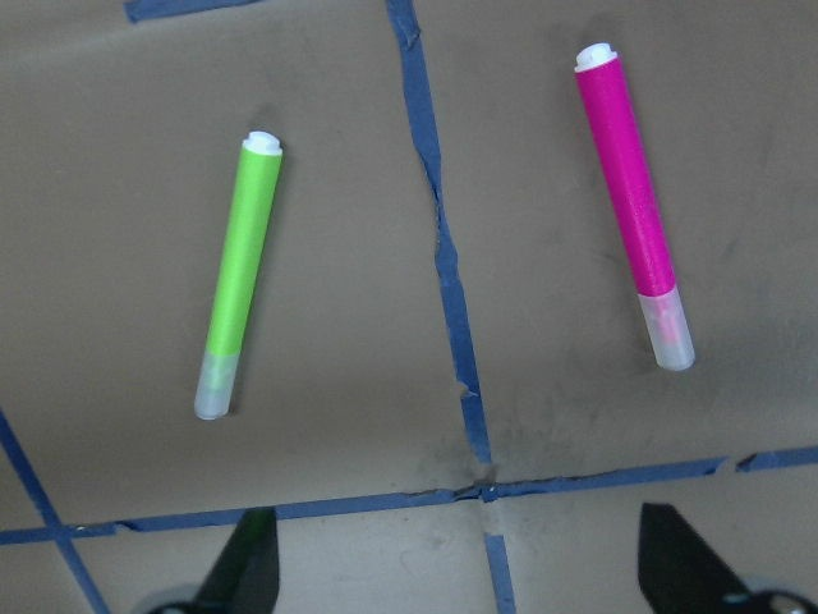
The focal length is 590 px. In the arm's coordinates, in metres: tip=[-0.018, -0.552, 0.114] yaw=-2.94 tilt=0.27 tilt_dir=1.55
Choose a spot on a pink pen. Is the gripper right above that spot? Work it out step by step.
Pink pen: pixel (601, 76)
Spot straight below the gripper: (453, 349)
Offset right in the image ≈ 0.051 m
Offset up in the image ≈ 0.114 m
Image right, in the arm's axes = (cos(yaw), sin(yaw)) = (cos(-2.94), sin(-2.94)) = (-0.980, -0.200)
Image up, in the arm's axes = (-sin(yaw), cos(yaw)) = (0.200, -0.980)
Move = offset right * image right + offset up * image up = 0.051 * (-0.980, -0.200) + 0.114 * (0.200, -0.980) = (-0.027, -0.122) m
New position = tip + move = (-0.018, -0.552) + (-0.027, -0.122) = (-0.045, -0.674) m
Length of the move = sqrt((-0.027)^2 + (-0.122)^2) = 0.125 m
Lined up (within 0.02 m)? 0.125 >= 0.02, so no
